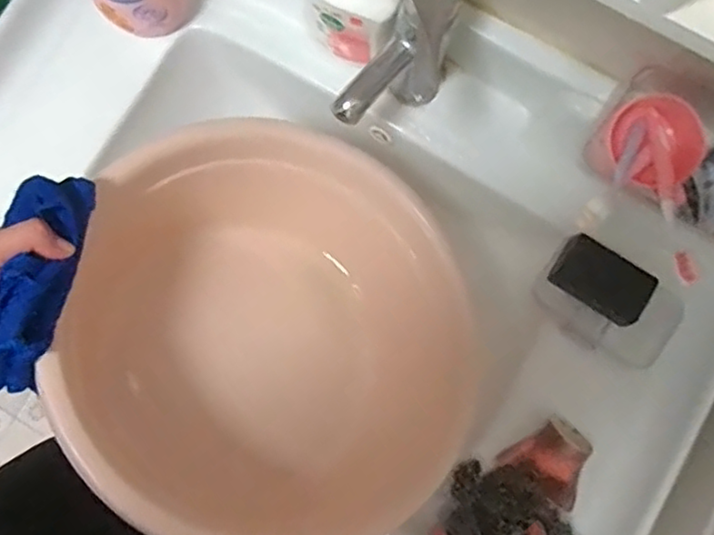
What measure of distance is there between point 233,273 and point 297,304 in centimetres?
7.9

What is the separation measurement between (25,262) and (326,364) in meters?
0.300

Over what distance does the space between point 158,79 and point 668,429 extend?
2.053ft

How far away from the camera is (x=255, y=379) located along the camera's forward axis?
2.100ft

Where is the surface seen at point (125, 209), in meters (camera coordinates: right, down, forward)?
(-0.250, -0.063, 0.684)

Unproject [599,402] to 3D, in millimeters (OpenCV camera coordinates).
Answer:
(235, 130, 643)

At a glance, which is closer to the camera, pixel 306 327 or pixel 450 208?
pixel 306 327

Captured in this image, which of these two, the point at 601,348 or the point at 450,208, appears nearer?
the point at 601,348

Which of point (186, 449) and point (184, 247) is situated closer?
point (186, 449)

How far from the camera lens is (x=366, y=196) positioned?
639 millimetres

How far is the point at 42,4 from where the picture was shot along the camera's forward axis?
25.51 inches

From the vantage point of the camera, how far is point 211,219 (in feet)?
2.237

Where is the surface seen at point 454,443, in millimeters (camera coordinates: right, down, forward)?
(78, 141, 535)

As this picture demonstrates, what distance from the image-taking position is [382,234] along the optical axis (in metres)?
0.639

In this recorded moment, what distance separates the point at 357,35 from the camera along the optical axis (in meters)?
0.604

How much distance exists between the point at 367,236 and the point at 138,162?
23.4cm

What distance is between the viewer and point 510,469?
25.04 inches

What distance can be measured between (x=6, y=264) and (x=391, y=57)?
13.53 inches

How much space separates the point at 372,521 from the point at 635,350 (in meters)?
0.309

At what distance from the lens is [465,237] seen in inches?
29.39

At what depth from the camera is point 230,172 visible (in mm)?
674
